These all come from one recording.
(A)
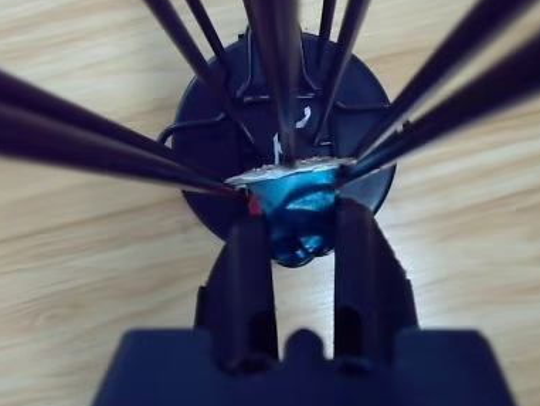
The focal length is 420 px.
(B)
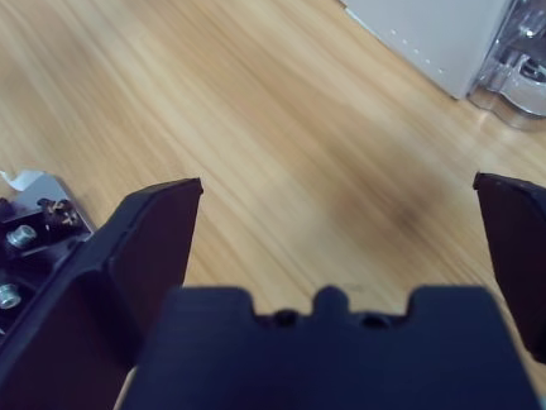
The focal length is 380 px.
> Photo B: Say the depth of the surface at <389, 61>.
288 mm, roughly.
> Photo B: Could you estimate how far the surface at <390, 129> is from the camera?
It's about 274 mm away.
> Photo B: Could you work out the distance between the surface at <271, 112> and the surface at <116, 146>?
Somewhere around 131 mm.
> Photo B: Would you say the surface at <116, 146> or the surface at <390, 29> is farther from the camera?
The surface at <116, 146>.
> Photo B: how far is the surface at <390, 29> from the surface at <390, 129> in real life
My estimate is 74 mm.
